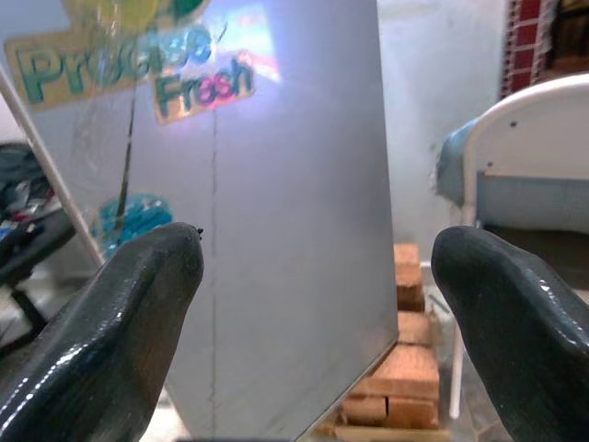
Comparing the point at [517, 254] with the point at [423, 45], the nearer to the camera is the point at [517, 254].
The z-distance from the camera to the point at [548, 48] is 85 centimeters.
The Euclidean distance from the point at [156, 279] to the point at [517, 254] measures 7 centimeters.
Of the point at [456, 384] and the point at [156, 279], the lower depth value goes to the point at [156, 279].
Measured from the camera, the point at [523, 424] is 7 centimeters away.
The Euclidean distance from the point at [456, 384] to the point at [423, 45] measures 76 centimeters.
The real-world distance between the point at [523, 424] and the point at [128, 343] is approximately 7 centimeters.
